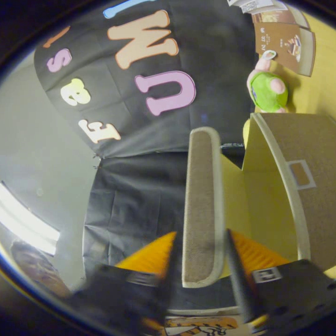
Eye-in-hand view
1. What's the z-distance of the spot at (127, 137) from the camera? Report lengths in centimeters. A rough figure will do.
About 116 cm.
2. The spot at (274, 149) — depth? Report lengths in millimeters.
About 139 mm.
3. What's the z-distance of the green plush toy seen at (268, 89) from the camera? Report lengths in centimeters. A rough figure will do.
About 26 cm.
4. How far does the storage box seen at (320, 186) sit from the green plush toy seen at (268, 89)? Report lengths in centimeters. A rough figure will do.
About 31 cm.
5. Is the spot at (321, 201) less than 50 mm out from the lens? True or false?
False.
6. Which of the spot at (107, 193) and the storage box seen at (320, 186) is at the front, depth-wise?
The storage box seen at (320, 186).
